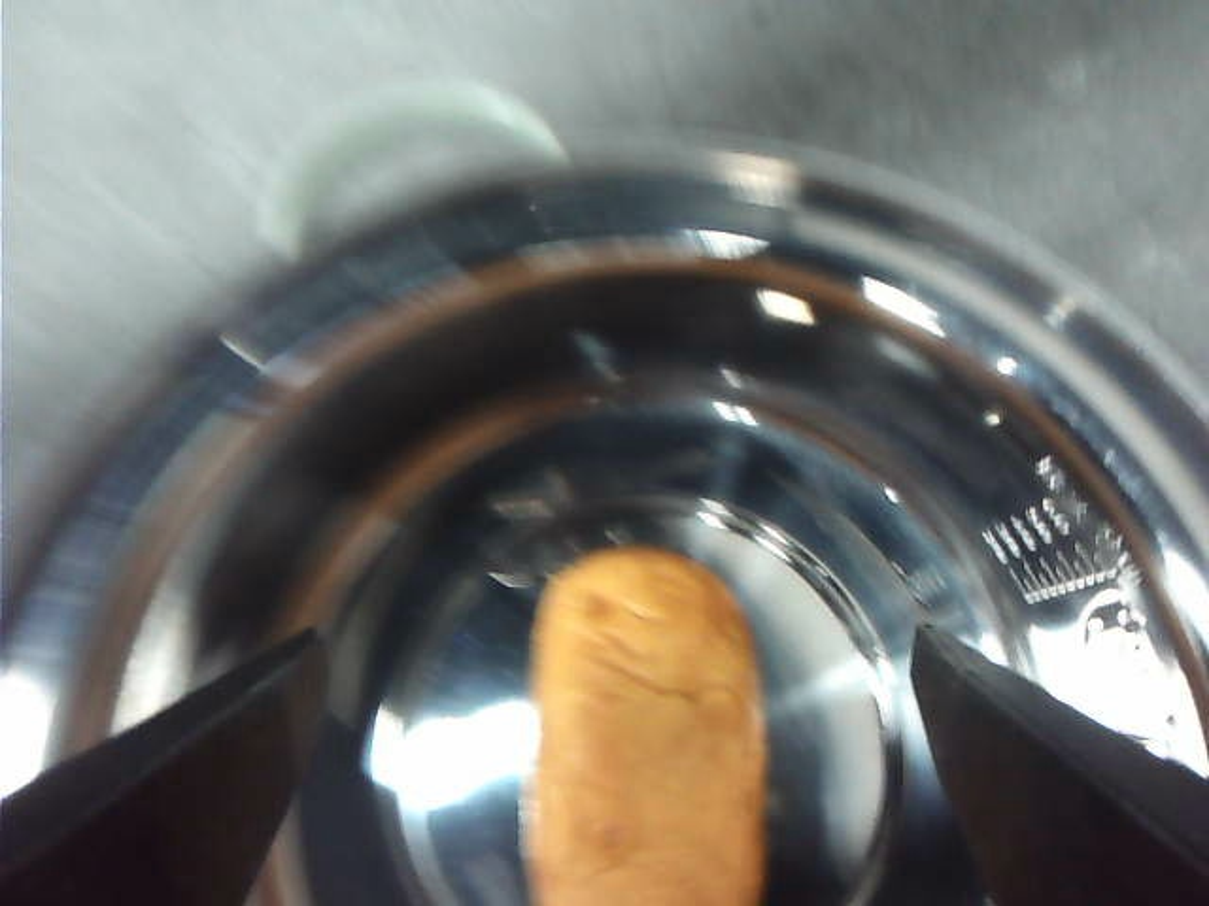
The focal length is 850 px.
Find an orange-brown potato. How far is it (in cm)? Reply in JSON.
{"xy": [645, 816], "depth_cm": 16.1}
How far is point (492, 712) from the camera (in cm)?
23.0
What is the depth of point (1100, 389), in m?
0.144
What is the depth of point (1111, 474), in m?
0.151
